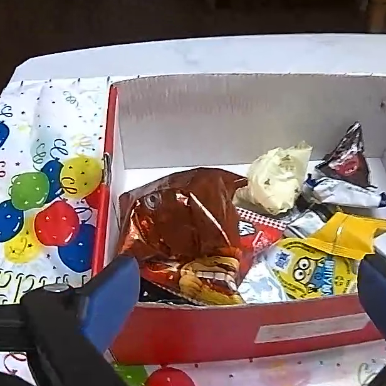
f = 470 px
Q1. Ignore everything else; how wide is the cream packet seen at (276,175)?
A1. About 51 mm.

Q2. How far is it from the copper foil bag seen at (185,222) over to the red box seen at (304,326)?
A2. About 104 mm.

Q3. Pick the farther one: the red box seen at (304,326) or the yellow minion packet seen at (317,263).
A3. The yellow minion packet.

